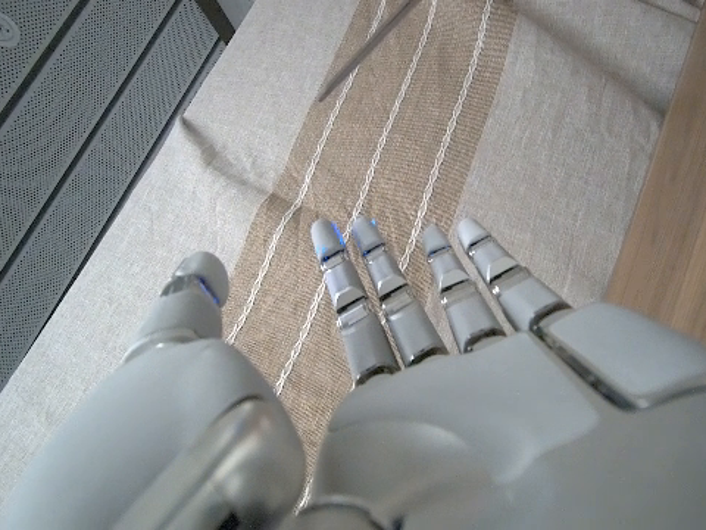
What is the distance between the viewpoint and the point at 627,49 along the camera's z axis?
53.0cm

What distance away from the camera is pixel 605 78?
20.10 inches

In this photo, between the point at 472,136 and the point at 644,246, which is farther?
the point at 472,136

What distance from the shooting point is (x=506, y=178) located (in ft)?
1.676

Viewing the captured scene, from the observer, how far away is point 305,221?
573mm

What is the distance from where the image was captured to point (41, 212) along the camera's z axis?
1181 millimetres

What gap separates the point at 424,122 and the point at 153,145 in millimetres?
1210

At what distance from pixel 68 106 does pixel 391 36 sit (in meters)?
1.080

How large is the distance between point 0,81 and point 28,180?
0.249 m

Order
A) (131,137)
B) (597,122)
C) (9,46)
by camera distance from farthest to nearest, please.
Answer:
(131,137)
(9,46)
(597,122)

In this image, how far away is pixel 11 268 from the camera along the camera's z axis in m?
1.178

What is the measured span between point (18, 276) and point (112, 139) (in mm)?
508

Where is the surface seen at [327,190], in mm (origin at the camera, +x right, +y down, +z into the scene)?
(-42, -120, 588)

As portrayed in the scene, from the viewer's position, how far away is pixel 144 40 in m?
1.254

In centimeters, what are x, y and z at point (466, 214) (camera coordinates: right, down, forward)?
(18.6, -7.5, 51.3)

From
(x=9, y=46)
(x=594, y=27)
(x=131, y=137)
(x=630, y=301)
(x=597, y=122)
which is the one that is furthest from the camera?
(x=131, y=137)

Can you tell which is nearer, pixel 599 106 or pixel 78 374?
pixel 599 106

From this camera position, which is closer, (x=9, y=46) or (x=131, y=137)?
(x=9, y=46)

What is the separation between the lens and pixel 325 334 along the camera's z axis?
51.3 centimetres

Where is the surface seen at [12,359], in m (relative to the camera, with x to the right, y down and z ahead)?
(-1.182, 0.309, 1.286)

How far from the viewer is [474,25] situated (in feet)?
1.943

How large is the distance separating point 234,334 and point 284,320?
0.281ft

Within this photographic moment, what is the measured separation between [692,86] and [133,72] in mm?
1536
